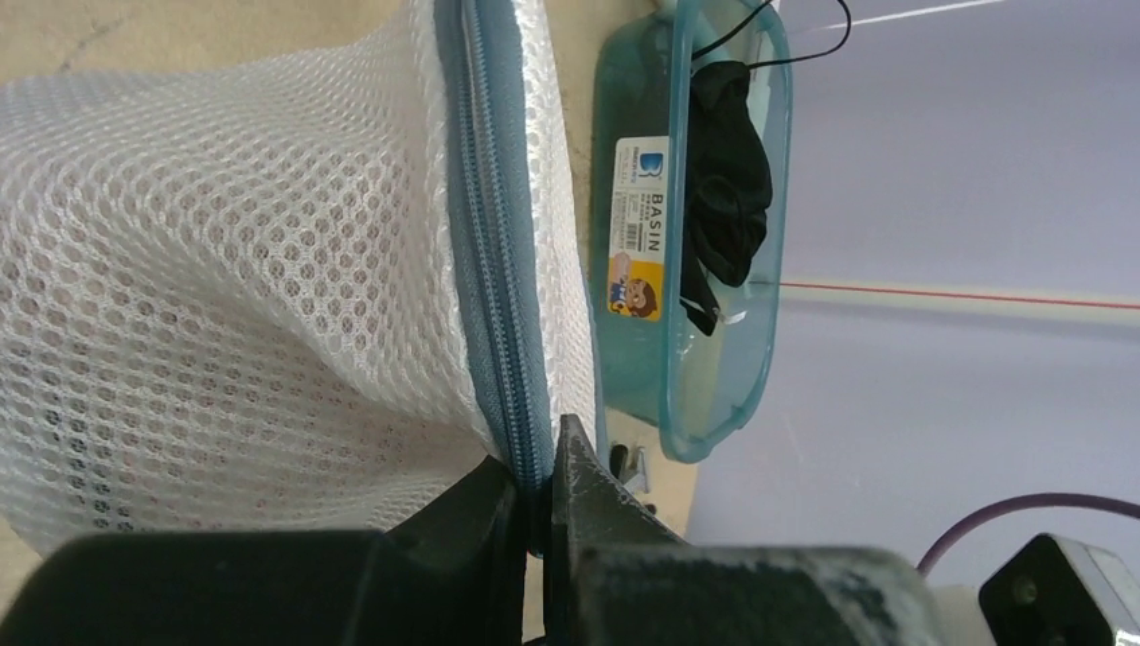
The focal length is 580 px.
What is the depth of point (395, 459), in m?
0.138
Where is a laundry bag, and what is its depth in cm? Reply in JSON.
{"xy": [295, 308], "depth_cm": 11.3}
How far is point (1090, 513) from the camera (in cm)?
52.8
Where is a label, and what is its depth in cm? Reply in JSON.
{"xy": [639, 207], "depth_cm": 39.7}
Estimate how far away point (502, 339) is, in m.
0.104
